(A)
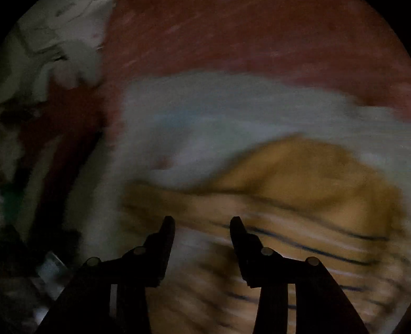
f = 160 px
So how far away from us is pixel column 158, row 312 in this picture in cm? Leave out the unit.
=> 14.7
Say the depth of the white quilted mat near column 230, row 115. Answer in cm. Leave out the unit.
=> 30.3
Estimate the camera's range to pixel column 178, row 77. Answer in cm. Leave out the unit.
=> 31.5
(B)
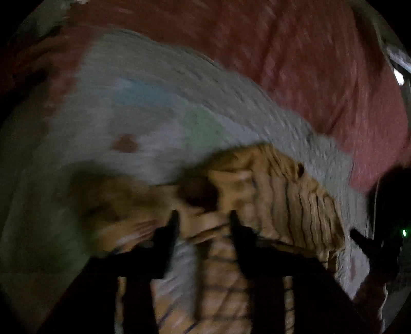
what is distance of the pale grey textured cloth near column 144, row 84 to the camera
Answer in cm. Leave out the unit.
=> 24.8
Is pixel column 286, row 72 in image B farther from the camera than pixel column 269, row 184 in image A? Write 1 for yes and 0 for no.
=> 1
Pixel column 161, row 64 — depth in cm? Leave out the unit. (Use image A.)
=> 31.3
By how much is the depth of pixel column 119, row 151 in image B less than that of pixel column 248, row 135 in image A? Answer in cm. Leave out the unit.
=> 7.9
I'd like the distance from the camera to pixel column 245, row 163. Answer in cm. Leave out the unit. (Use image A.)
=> 25.0
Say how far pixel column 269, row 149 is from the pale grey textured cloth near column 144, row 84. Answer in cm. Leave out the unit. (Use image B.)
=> 27.7
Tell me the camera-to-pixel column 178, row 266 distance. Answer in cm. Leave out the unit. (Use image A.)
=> 18.8
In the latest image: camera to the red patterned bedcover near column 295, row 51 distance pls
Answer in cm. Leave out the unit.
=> 21.6
